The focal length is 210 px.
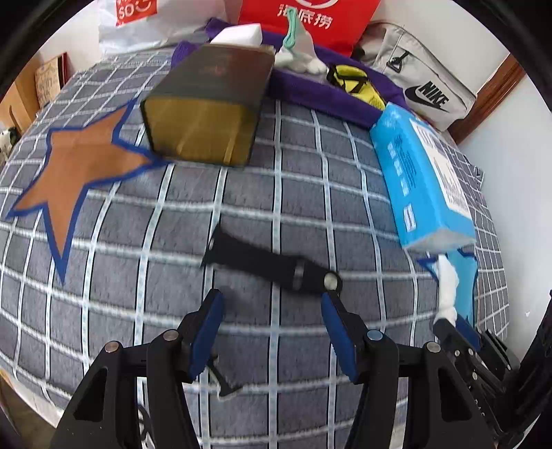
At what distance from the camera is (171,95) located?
0.307 ft

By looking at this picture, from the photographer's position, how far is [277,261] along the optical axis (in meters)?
0.138

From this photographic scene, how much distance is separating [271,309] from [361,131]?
0.749ft

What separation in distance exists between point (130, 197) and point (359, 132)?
0.815ft

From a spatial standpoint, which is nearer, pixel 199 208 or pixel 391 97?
pixel 199 208

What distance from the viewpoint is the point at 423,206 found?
0.143 m

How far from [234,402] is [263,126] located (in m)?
0.221

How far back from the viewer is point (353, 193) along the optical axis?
0.179 meters

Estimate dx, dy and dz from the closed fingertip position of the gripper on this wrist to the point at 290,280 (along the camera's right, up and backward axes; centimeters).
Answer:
(1.2, 0.8, -0.5)

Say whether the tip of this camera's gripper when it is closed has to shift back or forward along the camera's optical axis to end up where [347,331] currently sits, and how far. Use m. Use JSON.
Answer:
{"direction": "back", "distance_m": 0.052}

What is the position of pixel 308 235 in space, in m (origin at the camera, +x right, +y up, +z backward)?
(0.026, 0.004, -0.152)

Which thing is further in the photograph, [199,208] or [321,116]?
[321,116]

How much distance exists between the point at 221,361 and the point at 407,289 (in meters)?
0.158

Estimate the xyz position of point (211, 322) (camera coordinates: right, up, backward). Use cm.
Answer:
(-2.9, -3.9, -9.2)

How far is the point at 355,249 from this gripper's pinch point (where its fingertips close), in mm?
75

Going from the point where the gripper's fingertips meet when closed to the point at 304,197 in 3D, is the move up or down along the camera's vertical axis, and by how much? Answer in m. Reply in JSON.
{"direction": "up", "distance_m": 0.068}

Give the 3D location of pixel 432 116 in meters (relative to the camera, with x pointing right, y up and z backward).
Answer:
(0.380, 0.293, -0.333)

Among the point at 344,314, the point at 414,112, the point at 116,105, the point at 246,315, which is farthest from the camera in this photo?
the point at 414,112

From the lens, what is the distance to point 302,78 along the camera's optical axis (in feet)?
0.582

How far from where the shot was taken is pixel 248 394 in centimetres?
10.4

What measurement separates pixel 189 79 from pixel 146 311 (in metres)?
0.149

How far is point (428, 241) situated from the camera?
5.92 inches

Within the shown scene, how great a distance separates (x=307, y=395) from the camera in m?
0.112

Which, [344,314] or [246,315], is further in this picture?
[246,315]

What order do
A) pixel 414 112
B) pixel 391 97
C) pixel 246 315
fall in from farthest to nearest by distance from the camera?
pixel 414 112, pixel 391 97, pixel 246 315

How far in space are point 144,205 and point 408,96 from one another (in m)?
0.508

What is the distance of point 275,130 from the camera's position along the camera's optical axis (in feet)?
0.599
